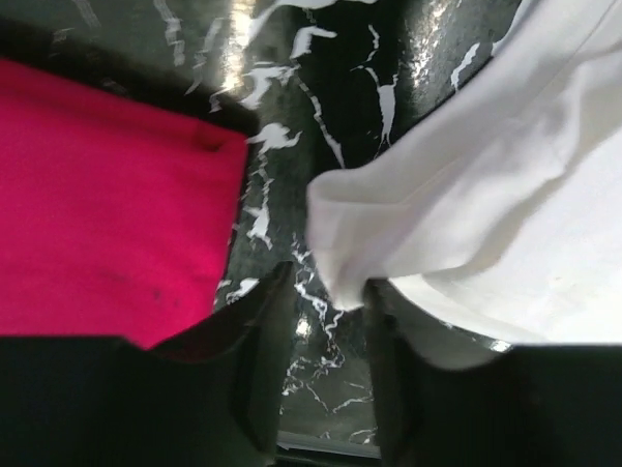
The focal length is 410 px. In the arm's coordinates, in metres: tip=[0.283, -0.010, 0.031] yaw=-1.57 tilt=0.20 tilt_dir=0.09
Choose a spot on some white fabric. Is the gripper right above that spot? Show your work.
White fabric: pixel (511, 215)
Going straight down, the gripper lands at: (327, 274)
Gap right in the picture ≈ 0.064 m
Gap up in the picture ≈ 0.024 m
Picture right, in the arm's axes = (cos(yaw), sin(yaw)) = (cos(-1.57), sin(-1.57)) = (0.001, -1.000)
Picture up, in the arm's axes = (-sin(yaw), cos(yaw)) = (1.000, 0.001)
Move = gap right * picture right + gap up * picture up = 0.064 * (0.001, -1.000) + 0.024 * (1.000, 0.001) = (0.024, -0.064) m
New position = tip + move = (0.283, -0.010) + (0.024, -0.064) = (0.307, -0.074) m
Distance to move = sqrt(0.024^2 + (-0.064)^2) = 0.068 m
Lined up (within 0.02 m)? 0.068 >= 0.02, so no
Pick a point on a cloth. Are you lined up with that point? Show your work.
Cloth: pixel (120, 187)
Going straight down, the gripper lands at: (327, 274)
Gap right in the picture ≈ -0.066 m
Gap up in the picture ≈ 0.035 m
Picture right, in the arm's axes = (cos(yaw), sin(yaw)) = (cos(-1.57), sin(-1.57)) = (0.001, -1.000)
Picture up, in the arm's axes = (-sin(yaw), cos(yaw)) = (1.000, 0.001)
Move = gap right * picture right + gap up * picture up = -0.066 * (0.001, -1.000) + 0.035 * (1.000, 0.001) = (0.035, 0.066) m
New position = tip + move = (0.283, -0.010) + (0.035, 0.066) = (0.318, 0.056) m
Distance to move = sqrt(0.035^2 + 0.066^2) = 0.075 m
Lined up (within 0.02 m)? 0.075 >= 0.02, so no
